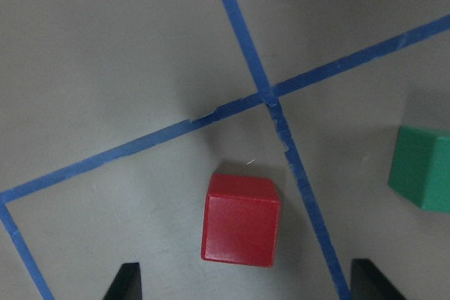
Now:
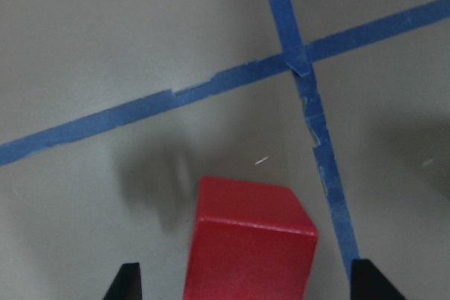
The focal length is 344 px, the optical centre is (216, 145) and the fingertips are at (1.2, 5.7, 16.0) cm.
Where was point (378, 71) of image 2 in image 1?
[322, 100]
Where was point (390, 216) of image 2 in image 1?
[344, 196]
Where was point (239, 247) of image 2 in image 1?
[233, 212]
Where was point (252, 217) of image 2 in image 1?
[240, 194]
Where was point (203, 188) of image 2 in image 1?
[212, 180]
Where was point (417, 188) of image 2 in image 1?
[361, 176]
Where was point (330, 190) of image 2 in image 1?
[299, 180]
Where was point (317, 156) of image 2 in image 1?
[287, 157]
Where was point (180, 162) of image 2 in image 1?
[198, 164]
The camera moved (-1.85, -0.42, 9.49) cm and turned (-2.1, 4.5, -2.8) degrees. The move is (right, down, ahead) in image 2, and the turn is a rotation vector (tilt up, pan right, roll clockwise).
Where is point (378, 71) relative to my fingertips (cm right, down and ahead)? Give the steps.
Match in image 1: (322, 100)
Lens distortion: small
Corrected for the turn = (322, 100) rotated by (2.1, -4.5, 2.8) degrees = (296, 93)
Disparity in x = 296 - 378 = -82 px
Pixels from centre = 296 - 216 = 80 px
Depth = (focal length * move right - pixels from centre * move ahead) / disparity = (344 * (-1.85) - 80 * 9.49) / (-82) = (-636.4 - 759.2) / (-82) = -1395.6 / (-82) = 17.0 cm
Right of the camera = (x - centre x) * depth / focal length = (378 - 216) * 17.0 / 344 = 8.0 cm
Down from the camera = (y - centre y) * depth / focal length = (71 - 145) * 17.0 / 344 = -3.7 cm
From the fingertips = (right, down, depth) - fingertips = (8.0, -3.7, 17.0) - (1.2, 5.7, 16.0) = (6.8, -9.4, 1.0) cm
Would closing now pinch that exact spot? no
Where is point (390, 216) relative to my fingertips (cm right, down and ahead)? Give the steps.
Match in image 1: (344, 196)
Lens distortion: small
Corrected for the turn = (344, 196) rotated by (2.1, -4.5, 2.8) degrees = (311, 187)
Disparity in x = 311 - 390 = -79 px
Pixels from centre = 311 - 216 = 95 px
Depth = (focal length * move right - pixels from centre * move ahead) / disparity = (344 * (-1.85) - 95 * 9.49) / (-79) = (-636.4 - 901.55) / (-79) = -1537.95 / (-79) = 19.5 cm
Right of the camera = (x - centre x) * depth / focal length = (390 - 216) * 19.5 / 344 = 9.9 cm
Down from the camera = (y - centre y) * depth / focal length = (216 - 145) * 19.5 / 344 = 4.0 cm
From the fingertips = (right, down, depth) - fingertips = (9.9, 4.0, 19.5) - (1.2, 5.7, 16.0) = (8.7, -1.7, 3.5) cm
Would closing now pinch that exact spot? no
